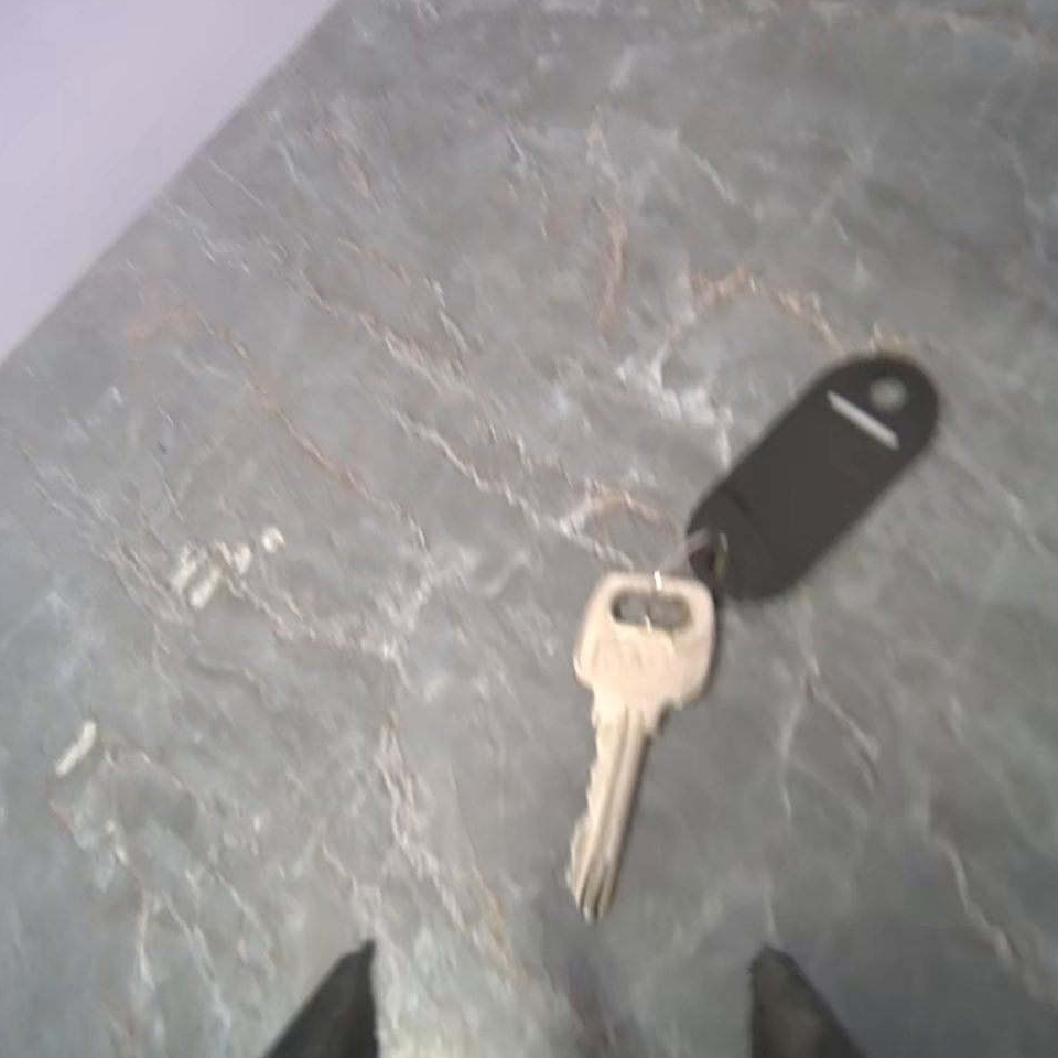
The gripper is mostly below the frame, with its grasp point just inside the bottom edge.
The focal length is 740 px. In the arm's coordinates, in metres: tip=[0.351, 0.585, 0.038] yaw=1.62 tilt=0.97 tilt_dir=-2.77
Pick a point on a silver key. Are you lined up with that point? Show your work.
Silver key: pixel (630, 713)
Spot straight below the gripper: (613, 984)
Error right in the picture ≈ 0.006 m
Error up in the picture ≈ 0.038 m
Picture right, in the arm's axes = (cos(yaw), sin(yaw)) = (cos(1.62), sin(1.62)) = (-0.049, 0.999)
Picture up, in the arm's axes = (-sin(yaw), cos(yaw)) = (-0.999, -0.049)
Move = error right × picture right + error up × picture up = 0.006 × (-0.049, 0.999) + 0.038 × (-0.999, -0.049) = (-0.038, 0.004) m
New position = tip + move = (0.351, 0.585) + (-0.038, 0.004) = (0.313, 0.589) m
Distance to move = √((-0.038)² + 0.004²) = 0.038 m
Lined up (within 0.02 m)? 0.038 ≥ 0.02, so no
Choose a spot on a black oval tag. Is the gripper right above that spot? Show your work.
Black oval tag: pixel (810, 473)
Spot straight below the gripper: (613, 984)
Error right in the picture ≈ 0.040 m
Error up in the picture ≈ 0.072 m
Picture right, in the arm's axes = (cos(yaw), sin(yaw)) = (cos(1.62), sin(1.62)) = (-0.049, 0.999)
Picture up, in the arm's axes = (-sin(yaw), cos(yaw)) = (-0.999, -0.049)
Move = error right × picture right + error up × picture up = 0.040 × (-0.049, 0.999) + 0.072 × (-0.999, -0.049) = (-0.074, 0.036) m
New position = tip + move = (0.351, 0.585) + (-0.074, 0.036) = (0.277, 0.621) m
Distance to move = √((-0.074)² + 0.036²) = 0.082 m
Lined up (within 0.02 m)? 0.082 ≥ 0.02, so no
